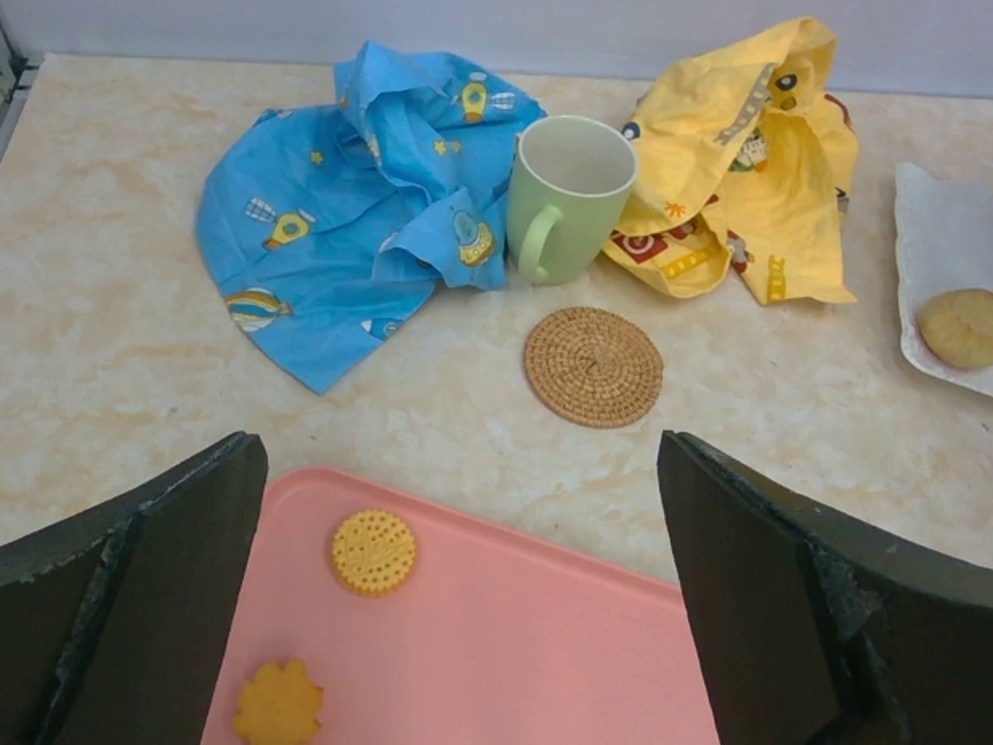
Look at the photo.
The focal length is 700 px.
Considering only the vertical axis of the image, is the pink tray near (525, 647) down or up from the blue cloth near (350, 214)?
Answer: down
Is the round yellow biscuit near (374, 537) narrow enough for the fingers, given they open to 87 mm?
Answer: yep
Direction in the image for moving the blue cloth near (350, 214) to the round yellow biscuit? Answer up or down.
Answer: down
Pick the round yellow biscuit as your reference: is the pink tray near (525, 647) to the left or to the right in the frame?
Answer: right
